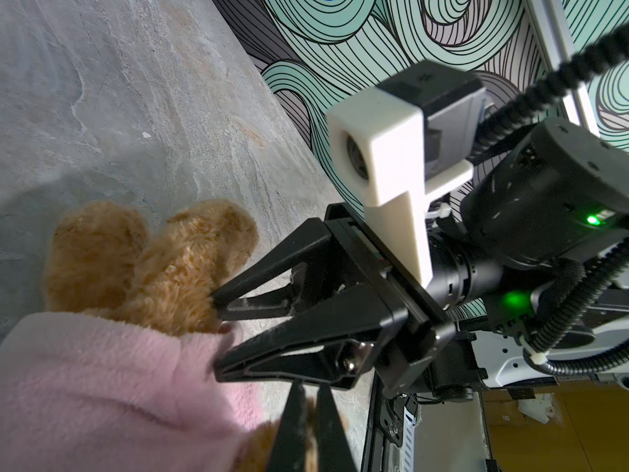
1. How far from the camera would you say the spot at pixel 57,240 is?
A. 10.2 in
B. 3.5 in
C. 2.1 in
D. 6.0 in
D. 6.0 in
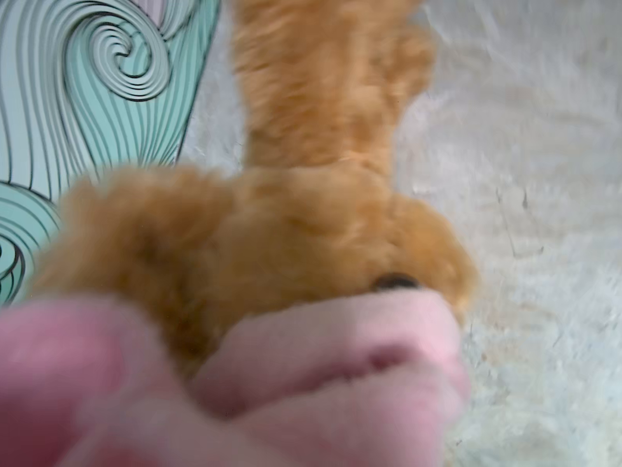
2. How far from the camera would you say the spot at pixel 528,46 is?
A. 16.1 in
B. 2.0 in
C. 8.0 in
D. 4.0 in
C. 8.0 in
